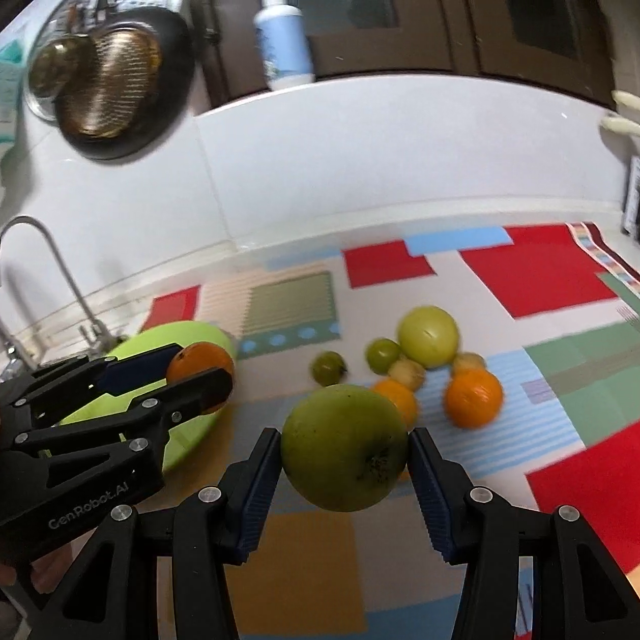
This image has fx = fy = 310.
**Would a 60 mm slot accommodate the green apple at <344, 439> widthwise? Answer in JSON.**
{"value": true}

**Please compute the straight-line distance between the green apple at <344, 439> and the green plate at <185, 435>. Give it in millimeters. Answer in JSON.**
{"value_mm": 177}

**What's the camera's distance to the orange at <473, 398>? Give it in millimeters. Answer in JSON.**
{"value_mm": 185}

